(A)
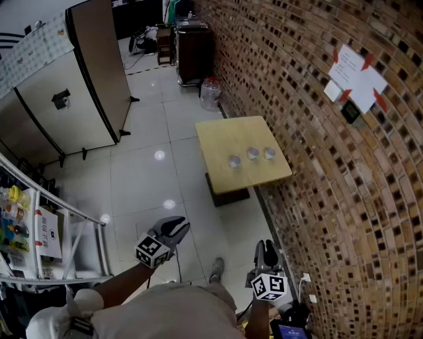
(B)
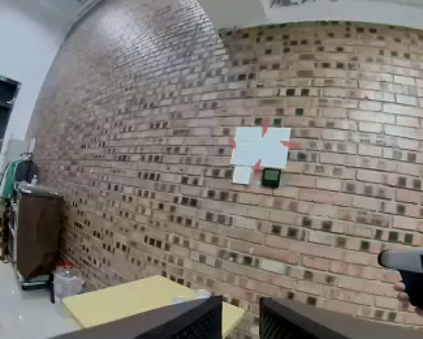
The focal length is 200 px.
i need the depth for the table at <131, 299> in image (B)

0.77 metres

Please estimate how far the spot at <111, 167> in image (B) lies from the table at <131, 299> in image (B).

1.14 metres

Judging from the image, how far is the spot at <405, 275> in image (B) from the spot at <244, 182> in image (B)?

0.83 metres

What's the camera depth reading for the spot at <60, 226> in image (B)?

1.98 metres

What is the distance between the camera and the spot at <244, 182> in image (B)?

1.00 metres

